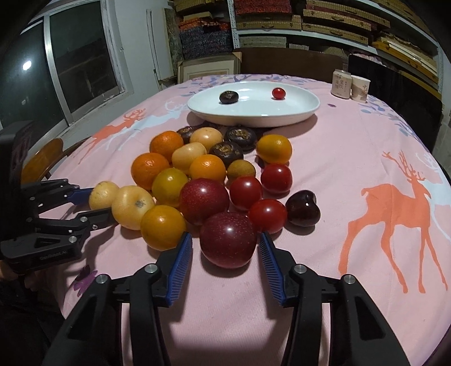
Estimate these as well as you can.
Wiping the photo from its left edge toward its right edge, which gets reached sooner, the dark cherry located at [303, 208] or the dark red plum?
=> the dark red plum
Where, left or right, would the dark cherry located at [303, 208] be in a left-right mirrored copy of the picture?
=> left
